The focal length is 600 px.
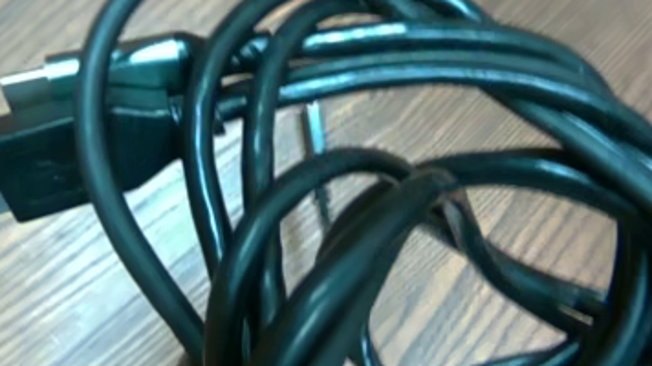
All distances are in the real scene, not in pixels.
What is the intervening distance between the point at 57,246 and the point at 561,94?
0.809 ft

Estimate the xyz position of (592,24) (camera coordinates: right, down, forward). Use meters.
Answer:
(0.156, -0.094, 0.367)

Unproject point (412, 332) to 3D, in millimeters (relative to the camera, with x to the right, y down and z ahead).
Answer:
(42, 73, 301)

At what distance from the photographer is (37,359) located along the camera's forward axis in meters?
0.26

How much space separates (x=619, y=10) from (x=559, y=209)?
13.5cm

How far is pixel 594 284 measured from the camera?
0.33 meters

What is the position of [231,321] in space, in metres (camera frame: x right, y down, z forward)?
(-0.014, 0.020, 0.085)

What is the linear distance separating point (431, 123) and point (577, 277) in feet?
0.36

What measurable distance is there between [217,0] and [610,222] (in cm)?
24.5

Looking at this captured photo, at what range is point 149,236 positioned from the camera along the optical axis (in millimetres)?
285

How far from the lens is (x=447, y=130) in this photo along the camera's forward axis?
0.33 m

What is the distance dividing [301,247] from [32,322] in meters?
0.13

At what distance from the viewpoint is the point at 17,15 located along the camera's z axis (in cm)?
29.9

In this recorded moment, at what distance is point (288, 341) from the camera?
0.07 m

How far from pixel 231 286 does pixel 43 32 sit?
27.1 centimetres

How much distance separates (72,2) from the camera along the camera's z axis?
30.7cm

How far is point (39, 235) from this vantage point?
0.901ft

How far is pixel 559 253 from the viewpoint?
0.33 m
